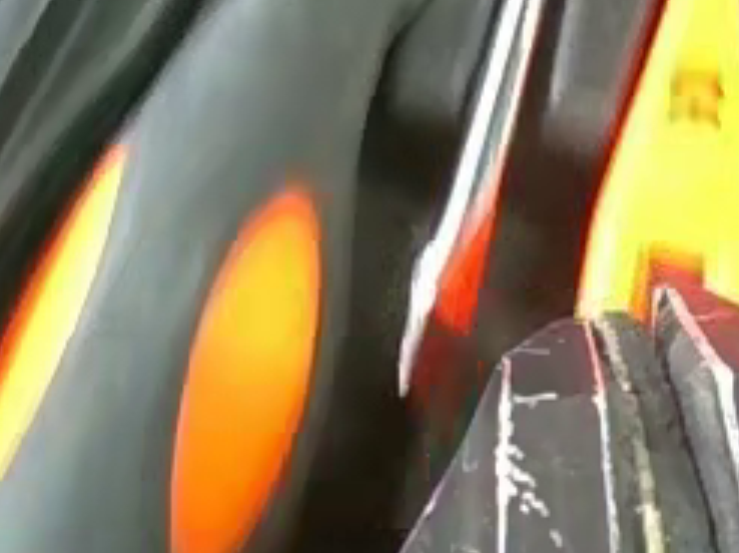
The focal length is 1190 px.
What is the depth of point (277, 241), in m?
0.097
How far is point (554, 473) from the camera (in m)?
0.067
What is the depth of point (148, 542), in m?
0.080
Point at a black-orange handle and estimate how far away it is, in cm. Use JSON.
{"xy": [142, 431], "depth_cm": 8.3}
